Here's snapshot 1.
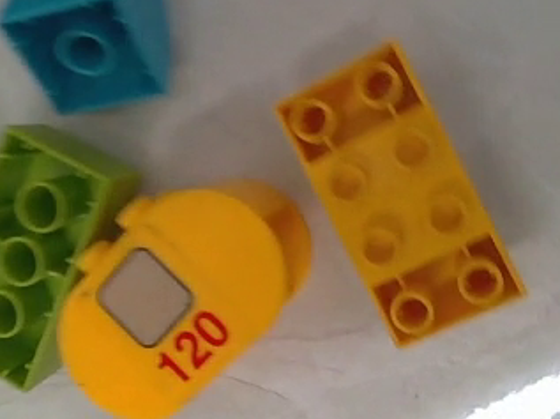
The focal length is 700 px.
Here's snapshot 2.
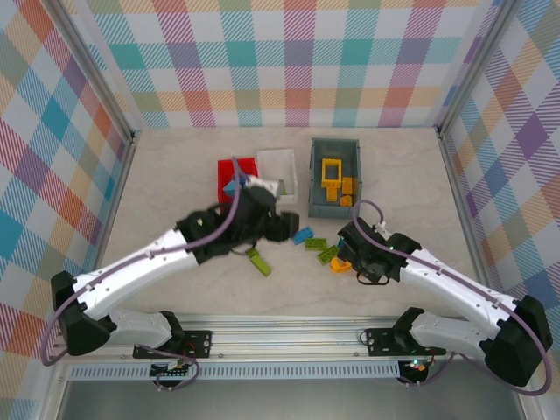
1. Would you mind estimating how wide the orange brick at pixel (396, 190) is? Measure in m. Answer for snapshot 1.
0.031 m.
